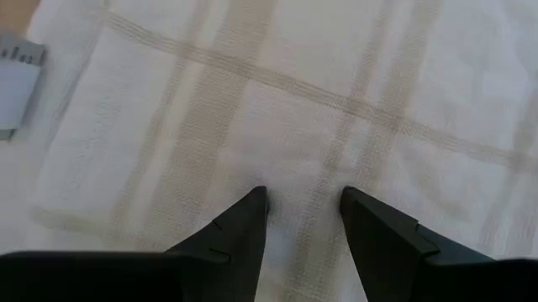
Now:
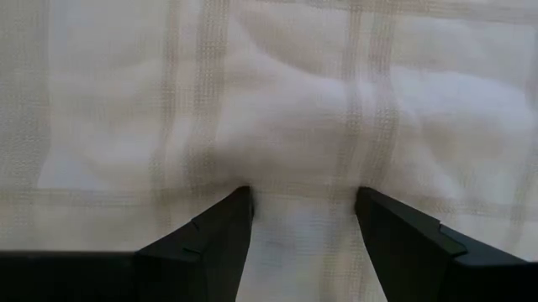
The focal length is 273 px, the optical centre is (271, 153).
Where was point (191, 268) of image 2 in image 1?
on the gripper
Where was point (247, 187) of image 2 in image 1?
on the gripper
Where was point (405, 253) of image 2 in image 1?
on the gripper
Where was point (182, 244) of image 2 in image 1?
on the gripper
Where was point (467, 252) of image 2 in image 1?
on the gripper
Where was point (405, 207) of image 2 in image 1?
on the gripper
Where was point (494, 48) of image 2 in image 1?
out of view
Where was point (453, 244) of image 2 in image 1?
on the gripper
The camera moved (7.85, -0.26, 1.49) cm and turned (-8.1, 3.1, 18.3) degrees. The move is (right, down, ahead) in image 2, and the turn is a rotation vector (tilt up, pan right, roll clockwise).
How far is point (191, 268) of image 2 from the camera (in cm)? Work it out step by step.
Match in image 1: it moves with the camera, so can't triangulate
Depth by eye ≈ 5.2 cm
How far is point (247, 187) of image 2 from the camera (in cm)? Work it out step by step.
Match in image 1: it moves with the camera, so can't triangulate
Depth by eye ≈ 10.3 cm
